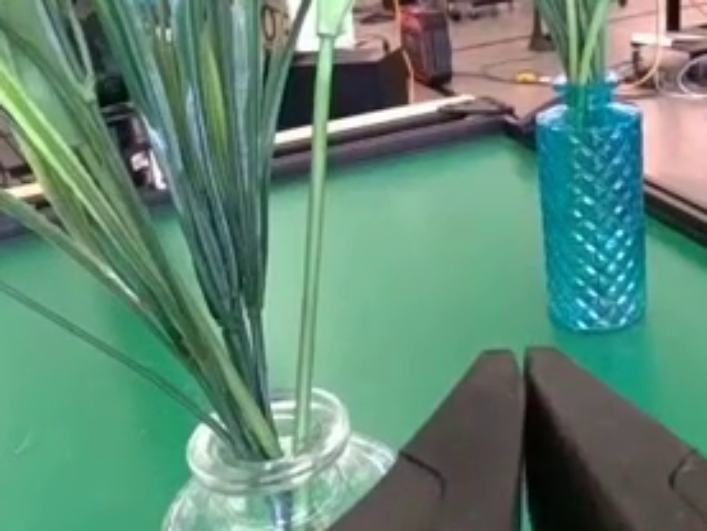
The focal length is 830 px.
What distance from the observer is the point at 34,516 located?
0.382m

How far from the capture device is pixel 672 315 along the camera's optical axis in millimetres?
446

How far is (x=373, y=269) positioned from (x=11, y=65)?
0.382 m

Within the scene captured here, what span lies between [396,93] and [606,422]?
108.32 inches

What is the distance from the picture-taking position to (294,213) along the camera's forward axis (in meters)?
0.690

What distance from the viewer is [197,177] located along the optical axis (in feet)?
0.709

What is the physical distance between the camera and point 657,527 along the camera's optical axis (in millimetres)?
61

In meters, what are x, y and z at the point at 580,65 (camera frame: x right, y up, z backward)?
(0.113, 0.099, -0.401)

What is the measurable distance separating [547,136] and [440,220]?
20.7 centimetres

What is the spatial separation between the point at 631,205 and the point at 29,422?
13.39 inches

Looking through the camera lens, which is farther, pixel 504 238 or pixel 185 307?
pixel 504 238

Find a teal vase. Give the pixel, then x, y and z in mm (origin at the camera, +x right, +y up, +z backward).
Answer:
(588, 213), at (123, 27, -422)

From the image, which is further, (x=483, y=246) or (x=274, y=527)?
(x=483, y=246)

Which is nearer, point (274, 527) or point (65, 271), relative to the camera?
point (274, 527)

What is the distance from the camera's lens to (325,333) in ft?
1.621

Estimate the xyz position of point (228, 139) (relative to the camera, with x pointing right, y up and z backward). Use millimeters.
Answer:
(-31, 32, -216)

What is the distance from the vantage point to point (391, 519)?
0.211 feet

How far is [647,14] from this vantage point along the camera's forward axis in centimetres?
459.1
